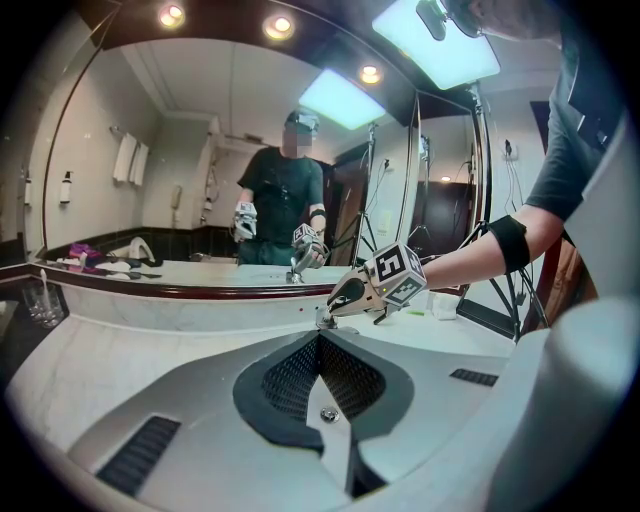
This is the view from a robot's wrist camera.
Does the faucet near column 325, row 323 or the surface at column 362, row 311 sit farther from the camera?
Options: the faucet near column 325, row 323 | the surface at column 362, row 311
the faucet near column 325, row 323
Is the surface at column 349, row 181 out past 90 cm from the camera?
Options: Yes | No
Yes
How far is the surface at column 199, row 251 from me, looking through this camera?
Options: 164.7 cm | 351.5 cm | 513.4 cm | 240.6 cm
164.7 cm
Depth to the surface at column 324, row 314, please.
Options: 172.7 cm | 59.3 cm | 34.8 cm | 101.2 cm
34.8 cm
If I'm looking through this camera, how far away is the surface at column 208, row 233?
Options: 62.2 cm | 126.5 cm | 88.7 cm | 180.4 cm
180.4 cm
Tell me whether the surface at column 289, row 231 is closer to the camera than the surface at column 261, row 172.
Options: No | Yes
No
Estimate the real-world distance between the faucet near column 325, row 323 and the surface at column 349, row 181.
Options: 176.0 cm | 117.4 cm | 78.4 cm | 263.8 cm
176.0 cm
